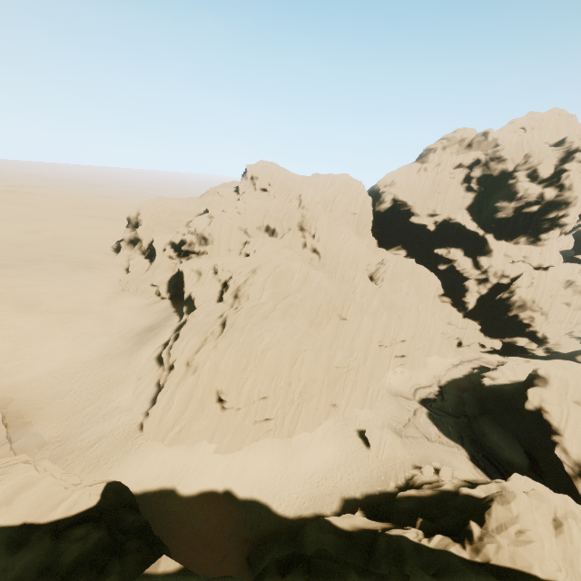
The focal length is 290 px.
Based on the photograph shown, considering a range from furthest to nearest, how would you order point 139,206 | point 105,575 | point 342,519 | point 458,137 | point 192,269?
point 139,206 → point 458,137 → point 192,269 → point 342,519 → point 105,575

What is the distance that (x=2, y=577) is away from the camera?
10.9 metres

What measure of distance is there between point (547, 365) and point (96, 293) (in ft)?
238

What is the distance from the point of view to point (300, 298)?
3878cm

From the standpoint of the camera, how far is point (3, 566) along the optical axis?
1115cm

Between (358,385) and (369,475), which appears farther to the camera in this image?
(358,385)

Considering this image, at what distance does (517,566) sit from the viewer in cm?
1520

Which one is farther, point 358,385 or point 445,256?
point 445,256

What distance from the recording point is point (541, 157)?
51.8m

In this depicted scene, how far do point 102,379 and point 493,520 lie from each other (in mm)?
37193

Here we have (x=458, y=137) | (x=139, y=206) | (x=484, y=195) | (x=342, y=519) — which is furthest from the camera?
(x=139, y=206)

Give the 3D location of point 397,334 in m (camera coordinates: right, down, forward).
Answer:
(16.62, 6.86, 45.25)

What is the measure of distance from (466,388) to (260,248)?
128ft

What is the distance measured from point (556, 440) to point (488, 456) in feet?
24.3

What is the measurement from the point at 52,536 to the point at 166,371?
20174 mm

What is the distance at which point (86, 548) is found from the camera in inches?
501

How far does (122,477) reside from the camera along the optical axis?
2398 cm

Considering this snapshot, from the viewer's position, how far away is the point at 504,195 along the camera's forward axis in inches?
2084

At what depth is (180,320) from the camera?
43719 mm

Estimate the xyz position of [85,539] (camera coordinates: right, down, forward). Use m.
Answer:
(-9.16, 11.14, 12.99)

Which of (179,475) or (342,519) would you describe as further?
(179,475)

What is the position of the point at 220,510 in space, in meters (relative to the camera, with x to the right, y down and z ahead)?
(-5.88, 18.39, 24.27)

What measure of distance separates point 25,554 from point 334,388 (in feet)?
98.1
